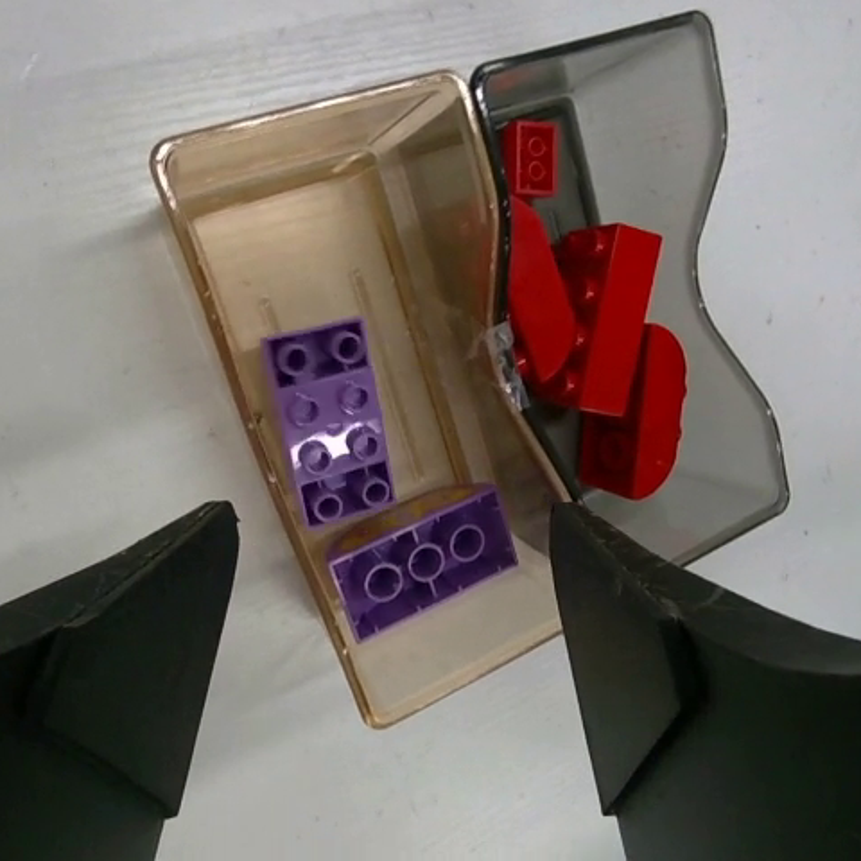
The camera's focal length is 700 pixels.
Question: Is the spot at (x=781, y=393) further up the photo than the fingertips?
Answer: Yes.

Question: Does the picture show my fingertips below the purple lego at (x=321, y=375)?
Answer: Yes.

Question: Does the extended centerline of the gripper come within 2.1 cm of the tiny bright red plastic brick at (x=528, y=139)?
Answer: no

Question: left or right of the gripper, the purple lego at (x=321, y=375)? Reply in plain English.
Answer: Hmm, left.

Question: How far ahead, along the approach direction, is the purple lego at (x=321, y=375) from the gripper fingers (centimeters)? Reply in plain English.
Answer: Something like 6.5 cm.

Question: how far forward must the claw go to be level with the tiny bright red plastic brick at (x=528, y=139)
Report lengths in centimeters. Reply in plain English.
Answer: Around 15.0 cm forward.

